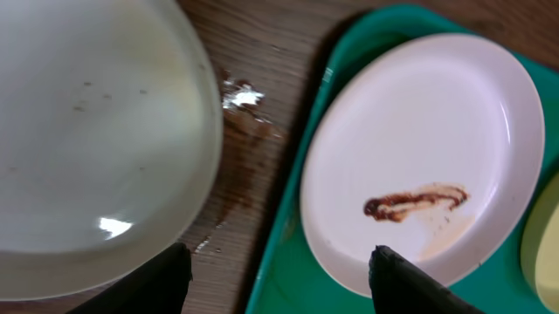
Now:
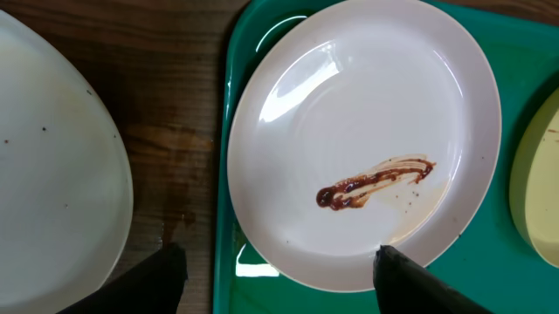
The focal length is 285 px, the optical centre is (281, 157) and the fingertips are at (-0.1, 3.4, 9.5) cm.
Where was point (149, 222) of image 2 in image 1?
[210, 199]
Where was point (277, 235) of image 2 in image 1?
[323, 233]
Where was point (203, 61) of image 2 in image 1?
[298, 59]
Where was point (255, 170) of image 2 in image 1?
[321, 170]
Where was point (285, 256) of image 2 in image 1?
[329, 254]
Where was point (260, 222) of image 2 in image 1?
[314, 219]
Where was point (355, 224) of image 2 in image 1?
[390, 236]
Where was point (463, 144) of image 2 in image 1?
[498, 182]
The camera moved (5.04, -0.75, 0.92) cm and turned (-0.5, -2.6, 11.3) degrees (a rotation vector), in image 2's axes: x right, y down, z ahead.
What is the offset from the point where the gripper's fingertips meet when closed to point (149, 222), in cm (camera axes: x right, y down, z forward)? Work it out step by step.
Match in image 1: (210, 199)
Lens distortion: small
Without the rotation = (210, 199) rotated by (0.5, 2.6, -11.3) degrees = (233, 208)
Disparity in x = 233 - 149 = 84 px
Pixels from centre = 233 - 281 = -48 px
Depth = (focal length * move right - pixels from centre * move ahead) / disparity = (285 * 5.04 - (-48) * 0.92) / 84 = (1436.4 - (-44.16)) / 84 = 1480.56 / 84 = 17.6 cm
Right of the camera = (x - centre x) * depth / focal length = (149 - 281) * 17.6 / 285 = -8.2 cm
Down from the camera = (y - centre y) * depth / focal length = (222 - 157) * 17.6 / 285 = 4.0 cm
From the fingertips = (right, down, depth) - fingertips = (-8.2, 4.0, 17.6) - (-0.1, 3.4, 9.5) = (-8.1, 0.6, 8.1) cm
Would the fingertips close on that exact spot? no
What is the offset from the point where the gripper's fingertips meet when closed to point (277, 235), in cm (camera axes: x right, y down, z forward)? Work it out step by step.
Match in image 1: (323, 233)
Lens distortion: small
Without the rotation = (323, 233) rotated by (0.5, 2.6, -11.3) degrees = (350, 220)
Disparity in x = 350 - 277 = 73 px
Pixels from centre = 350 - 281 = 69 px
Depth = (focal length * move right - pixels from centre * move ahead) / disparity = (285 * 5.04 - 69 * 0.92) / 73 = (1436.4 - 63.48) / 73 = 1372.92 / 73 = 18.8 cm
Right of the camera = (x - centre x) * depth / focal length = (277 - 281) * 18.8 / 285 = -0.3 cm
Down from the camera = (y - centre y) * depth / focal length = (235 - 157) * 18.8 / 285 = 5.1 cm
From the fingertips = (right, down, depth) - fingertips = (-0.3, 5.1, 18.8) - (-0.1, 3.4, 9.5) = (-0.2, 1.7, 9.3) cm
Would the fingertips close on that exact spot? no
